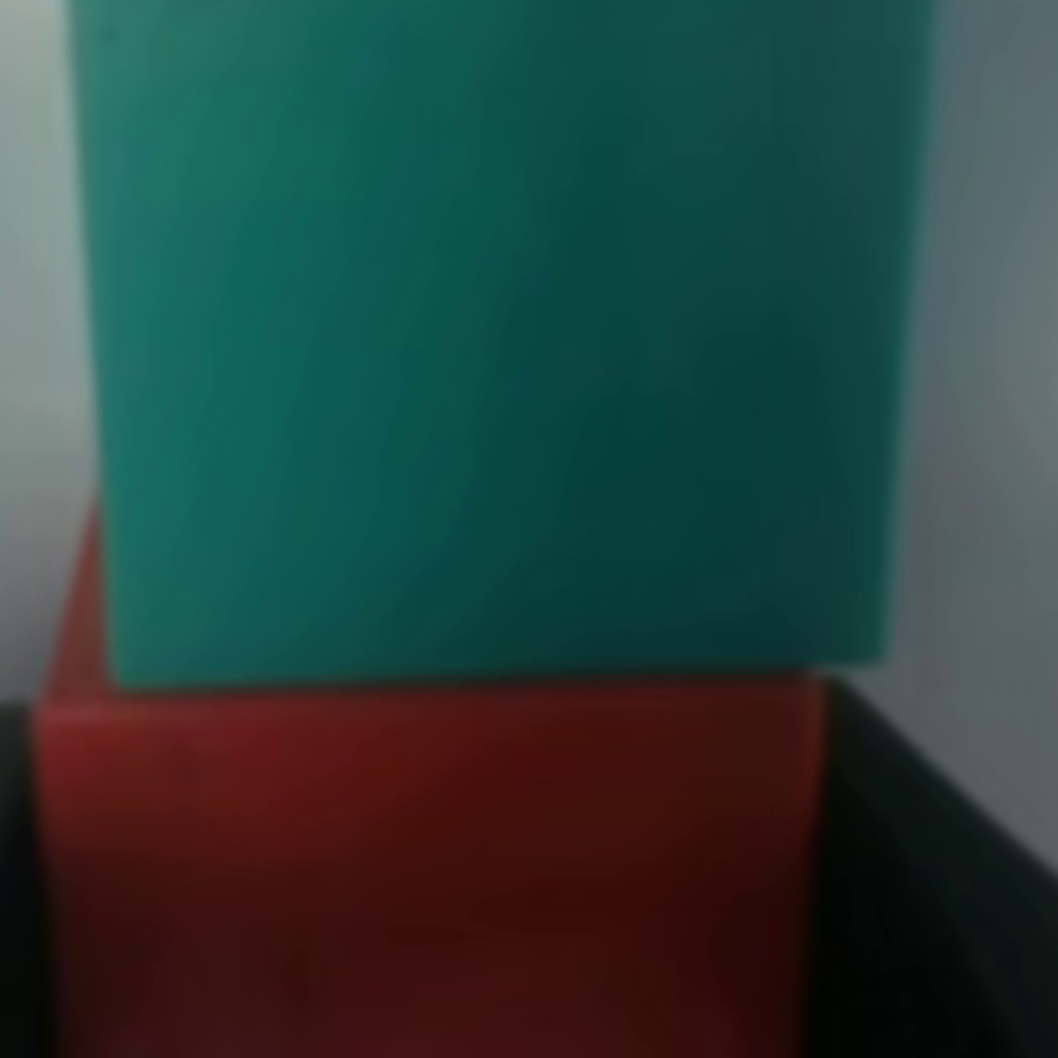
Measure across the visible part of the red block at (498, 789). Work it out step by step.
True size ≈ 4.2 cm
Endpoints: (36, 789), (819, 789)
Size in pixels = 819 - 36 = 783 px
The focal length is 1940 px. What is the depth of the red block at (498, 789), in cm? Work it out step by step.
Depth = focal length × true size / size in pixels = 1940 × 4.2 / 783 = 10.4 cm
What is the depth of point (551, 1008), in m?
0.108
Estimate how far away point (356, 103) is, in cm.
9.1
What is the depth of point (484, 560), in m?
0.100
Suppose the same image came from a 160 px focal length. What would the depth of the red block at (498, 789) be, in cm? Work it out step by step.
Depth = focal length × true size / size in pixels = 160 × 4.2 / 783 = 0.9 cm
